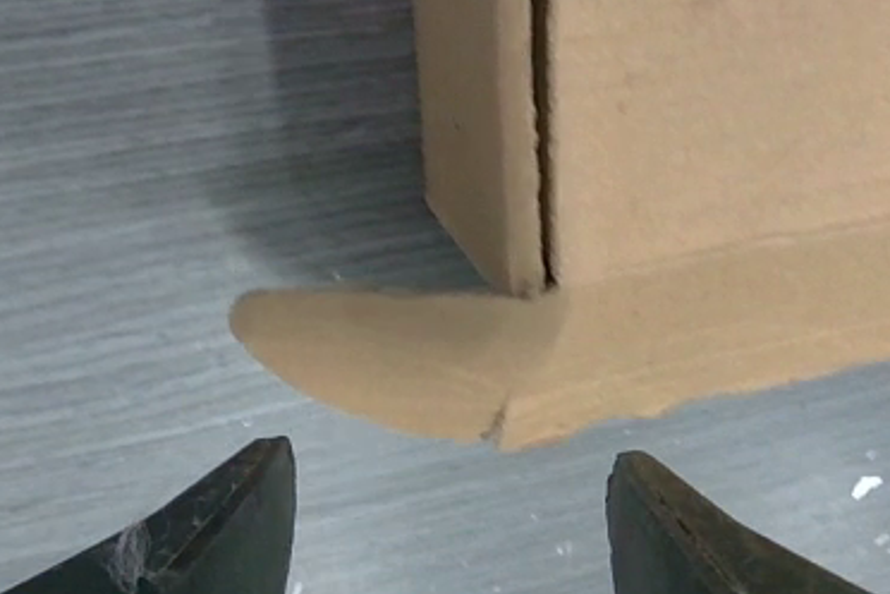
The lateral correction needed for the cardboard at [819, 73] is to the right.
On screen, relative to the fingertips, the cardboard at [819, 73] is higher.
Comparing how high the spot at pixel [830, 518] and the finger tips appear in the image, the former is lower.
